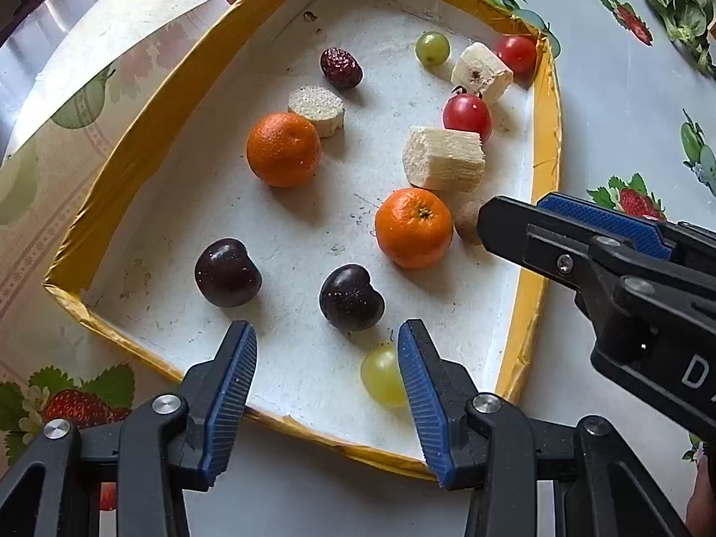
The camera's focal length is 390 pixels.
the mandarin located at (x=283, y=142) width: 0.034 m
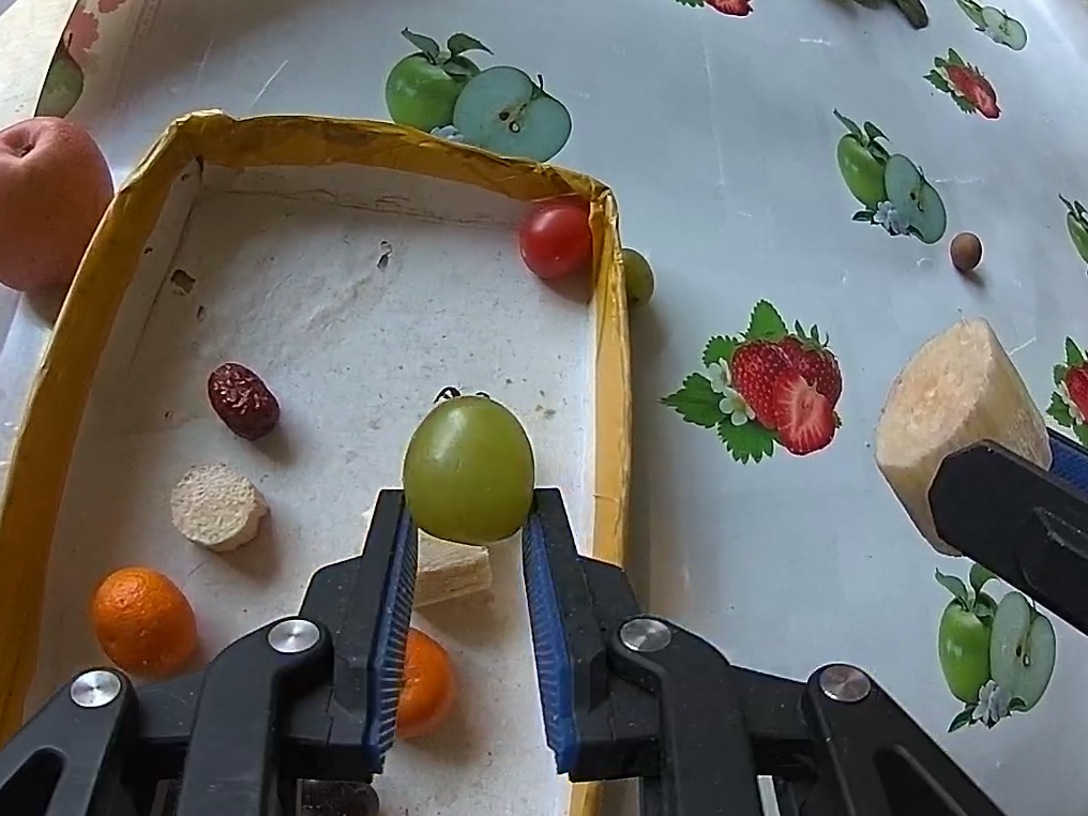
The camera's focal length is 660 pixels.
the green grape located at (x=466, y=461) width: 0.023 m
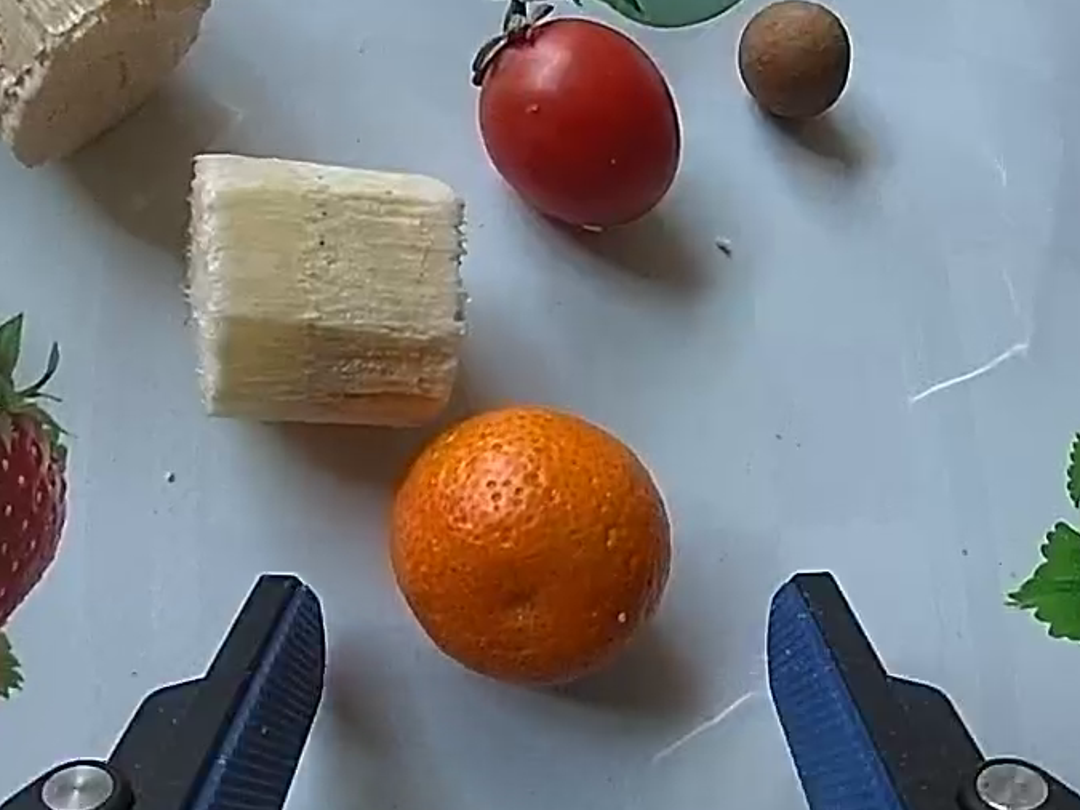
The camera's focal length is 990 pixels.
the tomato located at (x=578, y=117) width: 0.029 m
